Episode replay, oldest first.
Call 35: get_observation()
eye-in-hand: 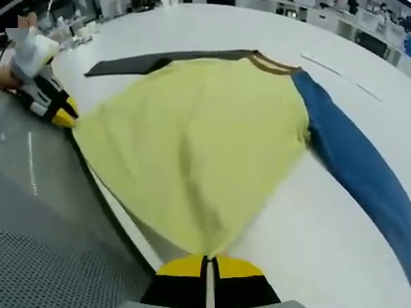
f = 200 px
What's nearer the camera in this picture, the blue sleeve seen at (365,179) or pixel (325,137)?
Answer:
the blue sleeve seen at (365,179)
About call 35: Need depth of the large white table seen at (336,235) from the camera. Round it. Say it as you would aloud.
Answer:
seventeen centimetres
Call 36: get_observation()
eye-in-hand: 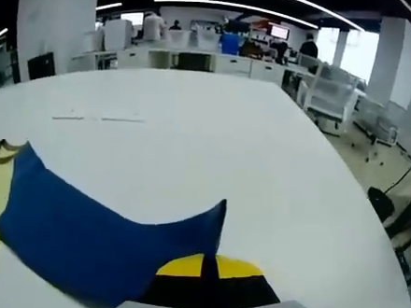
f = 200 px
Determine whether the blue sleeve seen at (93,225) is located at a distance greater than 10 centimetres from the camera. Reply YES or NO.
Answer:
YES
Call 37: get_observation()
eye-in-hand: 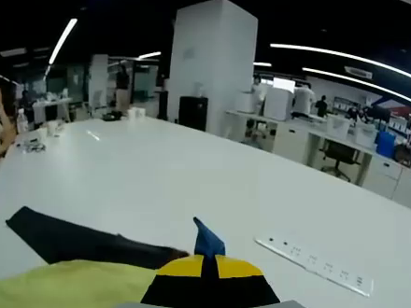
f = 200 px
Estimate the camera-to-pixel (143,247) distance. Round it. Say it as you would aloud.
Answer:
thirty-three centimetres
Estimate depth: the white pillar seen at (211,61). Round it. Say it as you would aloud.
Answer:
two hundred sixty-seven centimetres
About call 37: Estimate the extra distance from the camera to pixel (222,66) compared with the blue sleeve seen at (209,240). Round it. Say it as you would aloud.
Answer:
two hundred fifty-nine centimetres
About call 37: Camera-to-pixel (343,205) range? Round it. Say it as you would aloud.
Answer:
fifty-three centimetres
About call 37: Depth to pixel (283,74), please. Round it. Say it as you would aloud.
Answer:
six hundred eleven centimetres
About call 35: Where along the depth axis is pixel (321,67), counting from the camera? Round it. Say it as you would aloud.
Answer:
forty-two centimetres
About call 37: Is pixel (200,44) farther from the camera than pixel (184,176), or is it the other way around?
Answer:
pixel (200,44)
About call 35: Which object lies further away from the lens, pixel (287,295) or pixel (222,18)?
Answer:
pixel (222,18)
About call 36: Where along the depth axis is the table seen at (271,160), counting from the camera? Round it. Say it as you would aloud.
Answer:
thirty-three centimetres
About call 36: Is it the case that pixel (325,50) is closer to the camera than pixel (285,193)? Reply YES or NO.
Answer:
NO
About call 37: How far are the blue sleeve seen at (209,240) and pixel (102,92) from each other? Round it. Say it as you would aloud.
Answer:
six hundred forty centimetres
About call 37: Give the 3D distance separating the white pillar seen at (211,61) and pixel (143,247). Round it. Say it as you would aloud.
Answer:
two hundred eighty-one centimetres
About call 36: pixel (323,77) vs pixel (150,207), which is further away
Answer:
pixel (323,77)
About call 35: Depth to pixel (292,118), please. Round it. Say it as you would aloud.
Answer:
twenty-eight centimetres
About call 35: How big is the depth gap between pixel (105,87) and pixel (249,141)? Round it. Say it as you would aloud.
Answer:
fifteen centimetres
